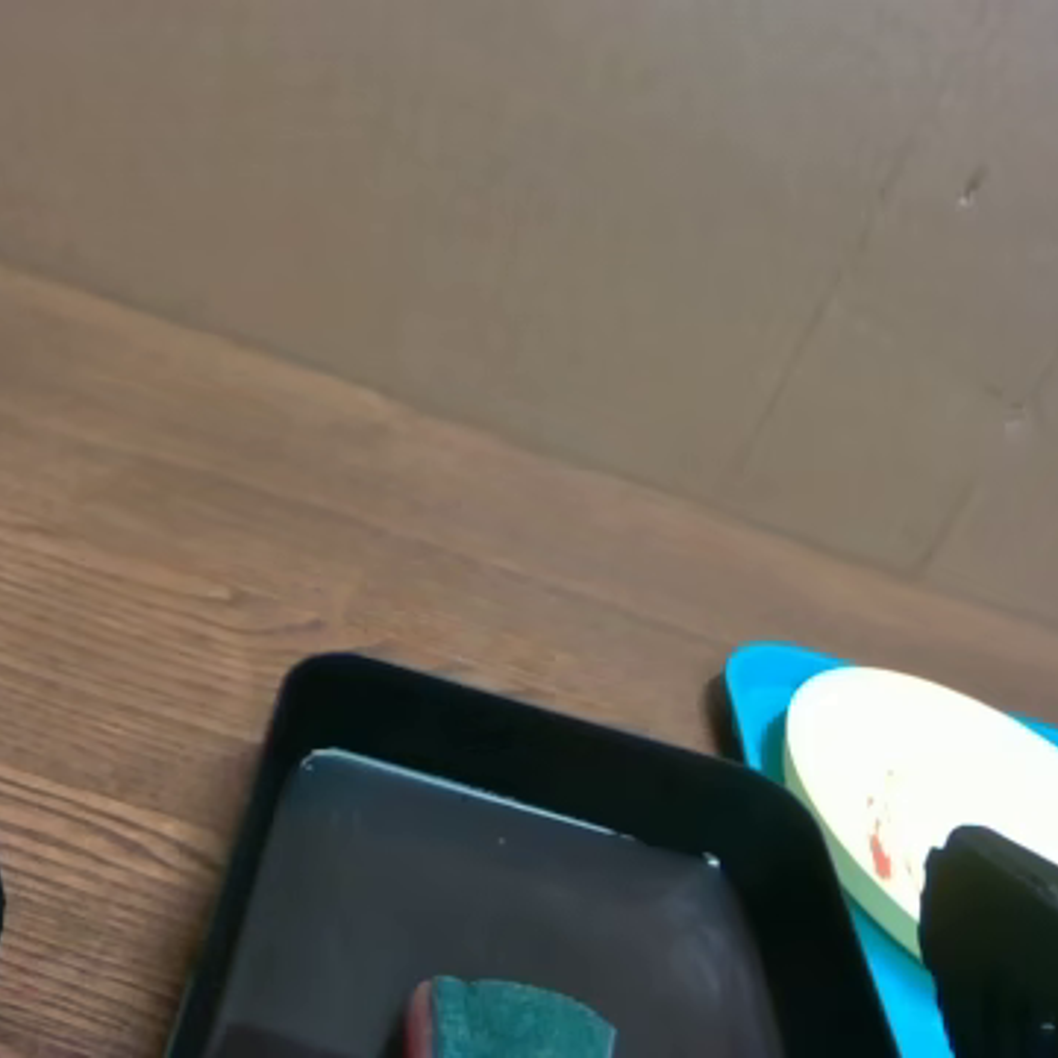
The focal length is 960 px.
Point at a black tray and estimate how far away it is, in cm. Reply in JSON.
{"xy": [642, 897], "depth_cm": 32.7}
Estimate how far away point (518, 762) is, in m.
0.33
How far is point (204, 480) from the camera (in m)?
0.47
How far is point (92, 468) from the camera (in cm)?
44.4
